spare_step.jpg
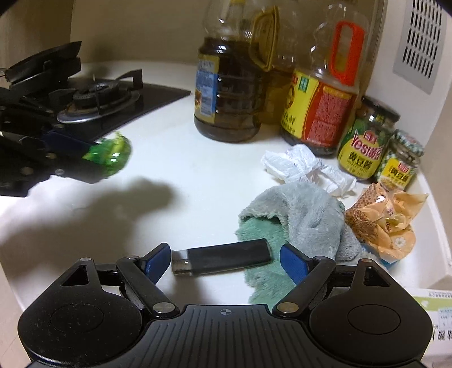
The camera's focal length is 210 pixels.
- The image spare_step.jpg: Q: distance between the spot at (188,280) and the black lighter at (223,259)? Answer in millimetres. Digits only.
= 32
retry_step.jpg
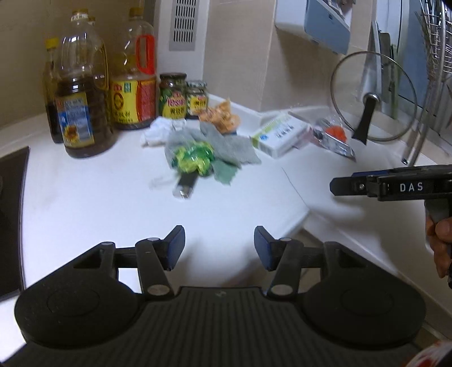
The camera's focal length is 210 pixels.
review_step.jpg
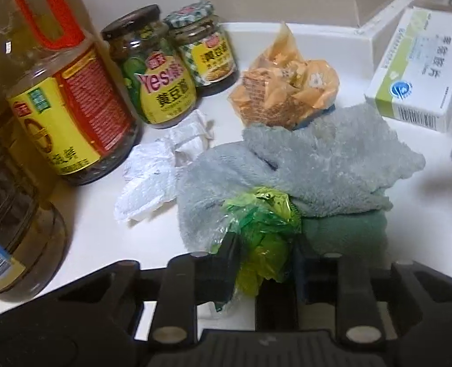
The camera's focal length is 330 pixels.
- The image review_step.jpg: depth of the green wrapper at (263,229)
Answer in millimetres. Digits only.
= 157
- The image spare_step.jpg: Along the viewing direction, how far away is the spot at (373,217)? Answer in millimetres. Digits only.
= 137
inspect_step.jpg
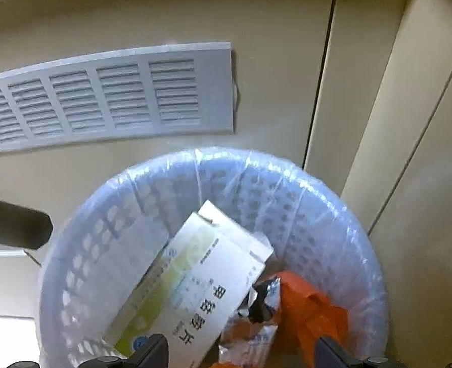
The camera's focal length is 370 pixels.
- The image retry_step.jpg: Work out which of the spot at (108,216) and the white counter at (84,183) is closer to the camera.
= spot at (108,216)
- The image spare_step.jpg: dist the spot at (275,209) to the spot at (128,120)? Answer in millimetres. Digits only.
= 309
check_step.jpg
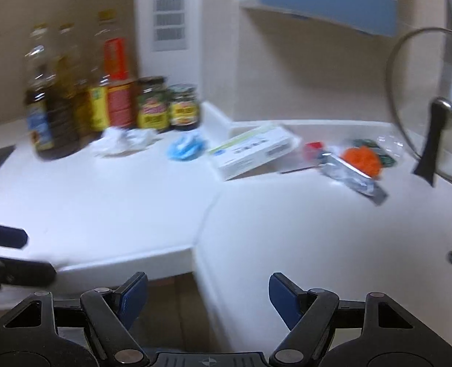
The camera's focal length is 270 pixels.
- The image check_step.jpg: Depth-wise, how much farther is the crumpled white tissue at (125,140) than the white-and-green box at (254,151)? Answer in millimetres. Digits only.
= 67
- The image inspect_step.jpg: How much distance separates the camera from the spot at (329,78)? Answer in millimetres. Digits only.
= 243
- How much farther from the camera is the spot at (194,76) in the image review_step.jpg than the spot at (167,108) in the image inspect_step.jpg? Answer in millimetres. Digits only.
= 86
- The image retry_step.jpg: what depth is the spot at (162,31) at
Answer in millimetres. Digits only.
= 407
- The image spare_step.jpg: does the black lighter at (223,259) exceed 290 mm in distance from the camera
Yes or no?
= No
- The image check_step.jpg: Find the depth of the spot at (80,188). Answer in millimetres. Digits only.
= 378
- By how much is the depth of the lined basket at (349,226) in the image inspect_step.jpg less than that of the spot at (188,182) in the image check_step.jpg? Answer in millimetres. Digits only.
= 138
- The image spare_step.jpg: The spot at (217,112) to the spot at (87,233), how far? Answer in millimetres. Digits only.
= 219
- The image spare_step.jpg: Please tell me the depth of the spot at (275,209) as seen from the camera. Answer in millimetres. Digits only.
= 181
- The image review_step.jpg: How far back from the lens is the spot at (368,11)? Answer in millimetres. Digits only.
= 256
